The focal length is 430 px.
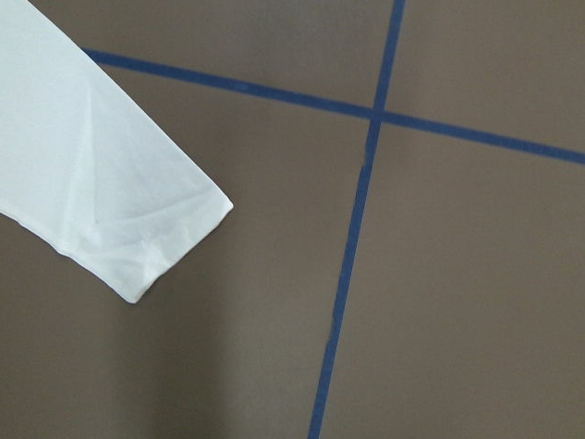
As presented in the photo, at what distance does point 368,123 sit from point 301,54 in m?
0.08

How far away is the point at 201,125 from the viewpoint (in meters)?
0.37

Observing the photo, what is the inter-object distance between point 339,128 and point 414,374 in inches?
9.09

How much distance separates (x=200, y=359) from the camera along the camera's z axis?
0.38 m

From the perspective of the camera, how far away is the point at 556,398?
395 mm

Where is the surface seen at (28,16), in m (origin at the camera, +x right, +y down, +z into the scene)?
(-0.222, -0.171, 0.357)

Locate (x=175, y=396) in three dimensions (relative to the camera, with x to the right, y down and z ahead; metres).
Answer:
(-0.103, 0.156, 0.377)

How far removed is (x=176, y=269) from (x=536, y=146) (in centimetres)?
33.9

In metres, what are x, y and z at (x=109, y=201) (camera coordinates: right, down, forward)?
(-0.157, -0.015, 0.367)

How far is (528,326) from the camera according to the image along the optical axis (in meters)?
0.39

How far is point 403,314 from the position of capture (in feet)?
1.26

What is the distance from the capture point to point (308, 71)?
1.214 feet

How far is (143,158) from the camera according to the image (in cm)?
36.7

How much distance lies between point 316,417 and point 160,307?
0.17 metres

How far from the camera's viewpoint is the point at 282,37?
0.37 meters

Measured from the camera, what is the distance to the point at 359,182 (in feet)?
1.24

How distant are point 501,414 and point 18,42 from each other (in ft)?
1.76

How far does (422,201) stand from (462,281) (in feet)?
0.27
